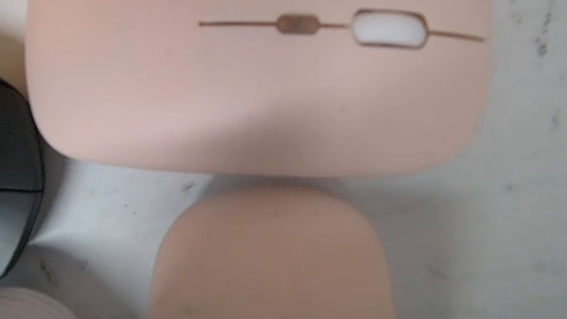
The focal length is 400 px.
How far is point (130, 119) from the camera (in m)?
0.086
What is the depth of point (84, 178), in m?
0.111
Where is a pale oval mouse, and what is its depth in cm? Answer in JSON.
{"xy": [256, 29], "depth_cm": 8.0}
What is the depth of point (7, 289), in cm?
10.7
